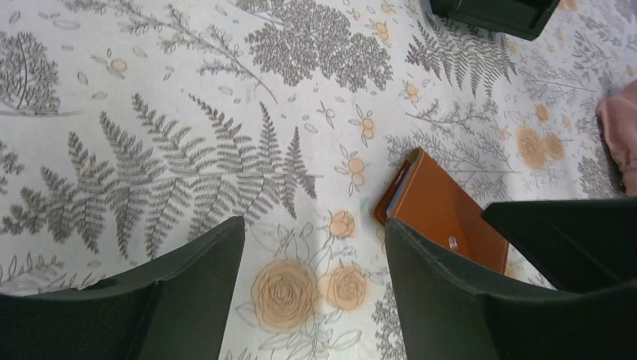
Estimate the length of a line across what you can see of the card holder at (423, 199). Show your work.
Actual size ≈ 10.5 cm
Edges: (392, 180), (506, 253)
Size in the image = √((506 - 392)² + (253 - 180)²) = 135 px
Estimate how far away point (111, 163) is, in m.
0.166
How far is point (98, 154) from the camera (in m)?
0.164
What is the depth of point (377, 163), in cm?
23.8
